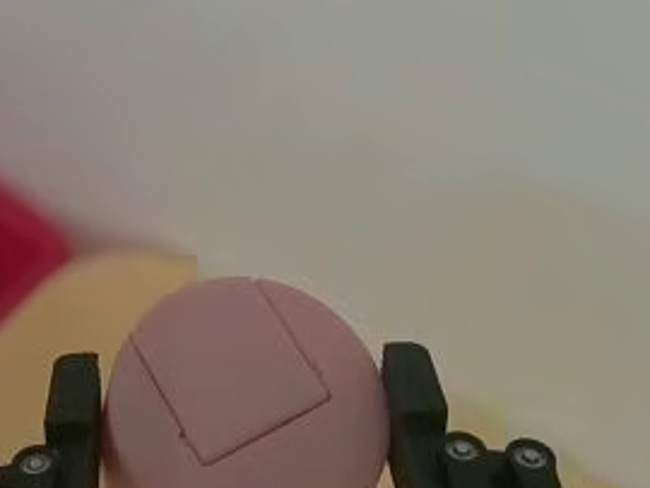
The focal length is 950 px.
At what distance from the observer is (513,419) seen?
1.180ft

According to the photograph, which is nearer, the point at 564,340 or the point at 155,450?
the point at 155,450

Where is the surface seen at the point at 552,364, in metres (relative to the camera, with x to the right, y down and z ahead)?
(0.076, 0.041, 0.339)

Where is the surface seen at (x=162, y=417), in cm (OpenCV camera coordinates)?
(-2.8, 3.0, 16.5)

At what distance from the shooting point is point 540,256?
1.024ft

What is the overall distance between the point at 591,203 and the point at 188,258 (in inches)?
5.94

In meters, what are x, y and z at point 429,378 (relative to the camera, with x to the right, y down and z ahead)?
(0.018, 0.023, 0.170)

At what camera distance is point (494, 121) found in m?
0.286

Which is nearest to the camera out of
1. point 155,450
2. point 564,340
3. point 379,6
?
point 155,450

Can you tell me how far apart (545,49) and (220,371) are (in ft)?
0.476

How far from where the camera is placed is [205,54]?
12.17 inches

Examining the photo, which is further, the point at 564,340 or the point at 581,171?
the point at 564,340

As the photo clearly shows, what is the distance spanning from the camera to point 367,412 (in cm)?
16.9

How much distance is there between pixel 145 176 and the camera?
13.79 inches

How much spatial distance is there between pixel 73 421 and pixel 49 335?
194 millimetres

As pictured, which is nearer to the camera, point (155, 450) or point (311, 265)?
point (155, 450)

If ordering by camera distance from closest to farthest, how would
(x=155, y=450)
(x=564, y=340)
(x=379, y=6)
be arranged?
(x=155, y=450)
(x=379, y=6)
(x=564, y=340)

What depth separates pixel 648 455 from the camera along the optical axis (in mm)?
346

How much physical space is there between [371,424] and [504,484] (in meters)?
0.025

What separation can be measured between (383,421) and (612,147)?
0.459 feet

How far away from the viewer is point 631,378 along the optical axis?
0.329 meters

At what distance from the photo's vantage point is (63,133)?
35.0 cm
